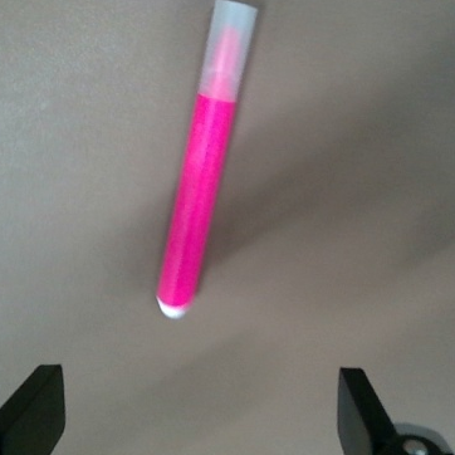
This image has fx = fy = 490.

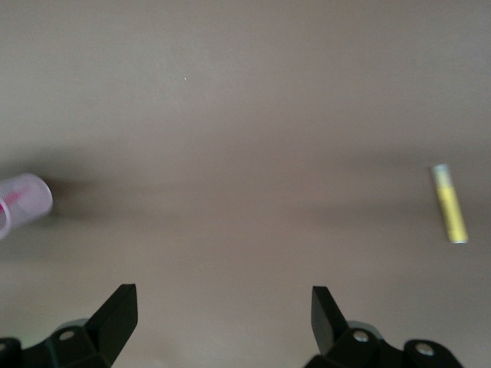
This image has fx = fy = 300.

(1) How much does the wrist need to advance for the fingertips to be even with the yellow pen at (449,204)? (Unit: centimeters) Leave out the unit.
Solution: 28.5
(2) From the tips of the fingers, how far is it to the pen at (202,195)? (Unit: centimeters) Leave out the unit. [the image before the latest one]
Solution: 7.5
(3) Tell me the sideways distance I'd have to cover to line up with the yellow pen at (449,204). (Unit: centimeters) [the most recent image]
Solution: 32.2 to the right
